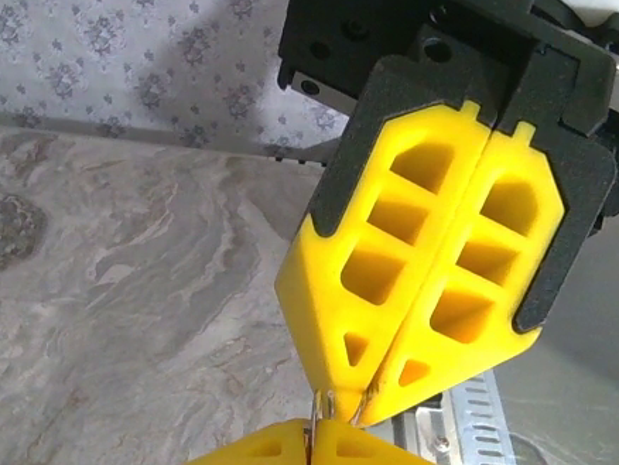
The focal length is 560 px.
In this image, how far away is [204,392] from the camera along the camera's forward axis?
1.340 feet

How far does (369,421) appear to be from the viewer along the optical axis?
104mm

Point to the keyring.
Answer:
[320,404]

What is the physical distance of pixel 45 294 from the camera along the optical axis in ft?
1.521

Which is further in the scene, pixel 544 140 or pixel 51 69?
pixel 51 69

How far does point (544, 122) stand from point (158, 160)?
590 mm

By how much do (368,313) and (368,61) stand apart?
0.065 m

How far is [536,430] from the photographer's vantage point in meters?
0.417

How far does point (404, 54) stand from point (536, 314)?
6.4 cm

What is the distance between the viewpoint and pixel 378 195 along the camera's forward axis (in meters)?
0.106

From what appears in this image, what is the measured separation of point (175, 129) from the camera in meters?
0.753

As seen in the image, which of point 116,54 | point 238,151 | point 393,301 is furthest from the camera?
point 238,151

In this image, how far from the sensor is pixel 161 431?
0.378m

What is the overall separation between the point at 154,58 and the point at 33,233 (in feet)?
0.946

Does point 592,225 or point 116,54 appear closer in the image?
point 592,225

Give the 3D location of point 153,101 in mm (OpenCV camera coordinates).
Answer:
(-206, -173, 731)

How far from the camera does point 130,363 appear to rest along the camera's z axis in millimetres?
420

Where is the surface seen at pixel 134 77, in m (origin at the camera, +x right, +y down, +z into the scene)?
(-0.224, -0.199, 0.711)
